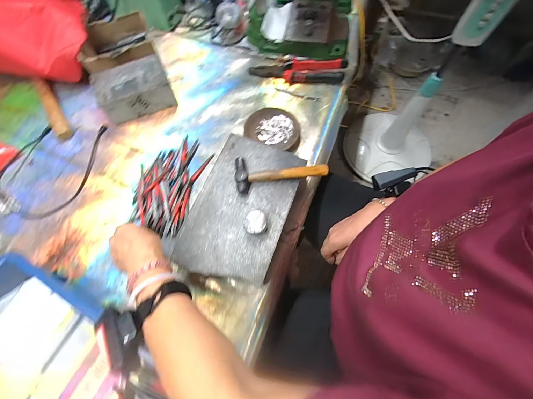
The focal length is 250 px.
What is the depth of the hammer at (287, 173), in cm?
41.2
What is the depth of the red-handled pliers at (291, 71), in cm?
56.8
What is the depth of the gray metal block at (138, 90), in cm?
54.0
